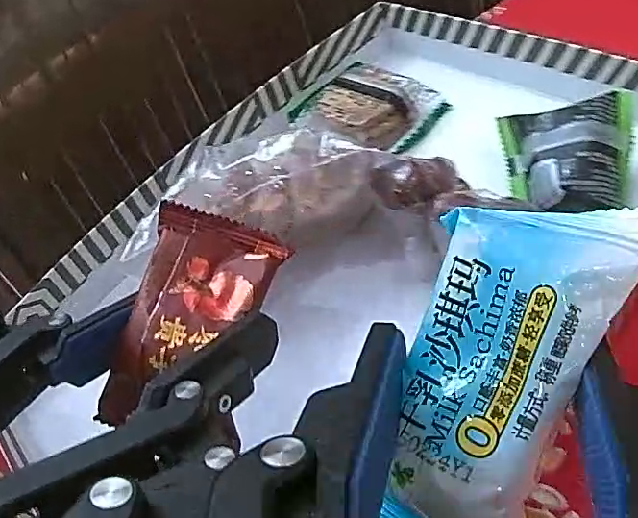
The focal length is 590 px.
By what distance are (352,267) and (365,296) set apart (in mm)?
18

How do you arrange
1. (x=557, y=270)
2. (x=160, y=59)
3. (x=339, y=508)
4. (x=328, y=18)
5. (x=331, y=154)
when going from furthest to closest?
(x=328, y=18)
(x=160, y=59)
(x=331, y=154)
(x=557, y=270)
(x=339, y=508)

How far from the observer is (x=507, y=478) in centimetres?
10.1

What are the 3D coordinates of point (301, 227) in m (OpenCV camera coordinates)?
(-0.007, -0.013, 0.239)

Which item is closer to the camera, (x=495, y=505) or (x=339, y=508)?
(x=339, y=508)

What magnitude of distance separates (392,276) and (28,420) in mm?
198

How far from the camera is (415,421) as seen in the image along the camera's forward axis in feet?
0.37

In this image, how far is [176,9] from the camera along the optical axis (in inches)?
18.29

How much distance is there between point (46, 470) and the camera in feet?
0.38

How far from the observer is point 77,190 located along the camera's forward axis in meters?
0.49

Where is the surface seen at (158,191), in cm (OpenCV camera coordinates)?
(-8.5, -3.2, 30.1)

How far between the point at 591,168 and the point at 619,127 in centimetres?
3.0

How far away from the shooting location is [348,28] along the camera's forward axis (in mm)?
340

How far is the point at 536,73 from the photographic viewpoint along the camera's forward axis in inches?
11.39

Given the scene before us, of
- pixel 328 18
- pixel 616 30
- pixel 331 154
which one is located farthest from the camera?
pixel 328 18

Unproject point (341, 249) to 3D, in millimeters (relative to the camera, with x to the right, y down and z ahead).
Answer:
(10, -4, 271)

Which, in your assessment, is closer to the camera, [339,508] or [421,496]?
[339,508]

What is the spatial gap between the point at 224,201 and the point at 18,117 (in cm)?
29.2

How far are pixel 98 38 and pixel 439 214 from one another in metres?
0.36

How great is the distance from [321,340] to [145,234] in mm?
113

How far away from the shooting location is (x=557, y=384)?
0.10m

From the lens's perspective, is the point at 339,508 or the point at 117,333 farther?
the point at 117,333

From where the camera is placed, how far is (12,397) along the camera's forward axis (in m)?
0.16
